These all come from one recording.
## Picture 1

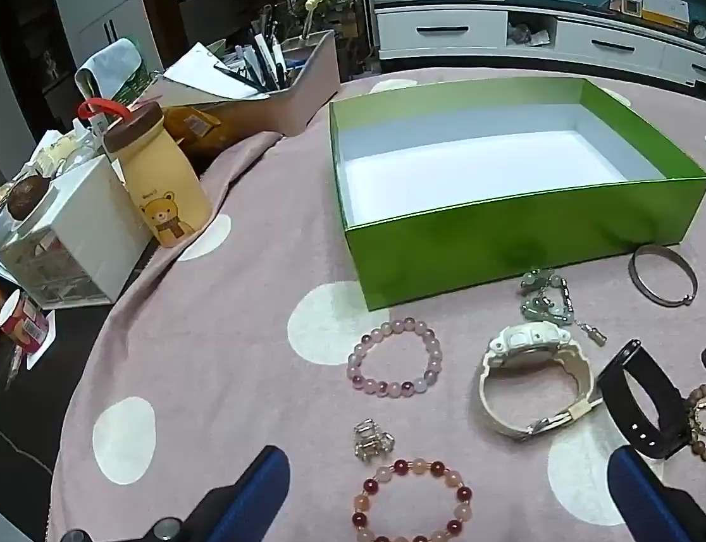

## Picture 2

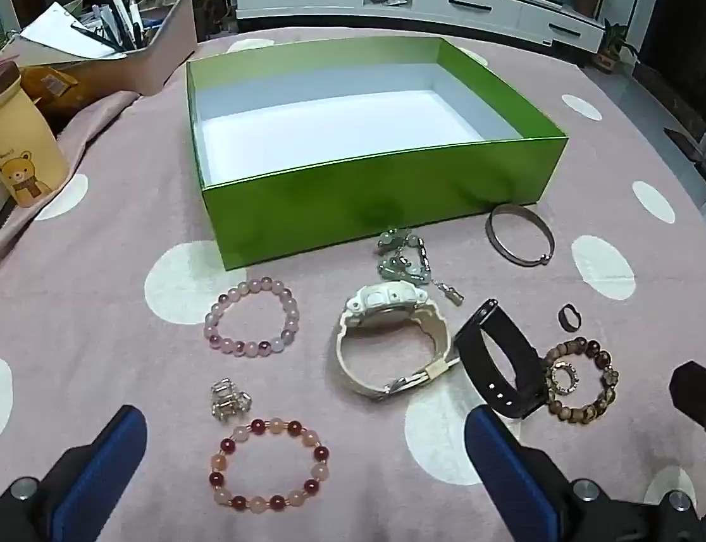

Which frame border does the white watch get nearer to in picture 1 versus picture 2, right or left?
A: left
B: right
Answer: B
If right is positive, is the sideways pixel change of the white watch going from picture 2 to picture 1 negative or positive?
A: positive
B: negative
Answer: A
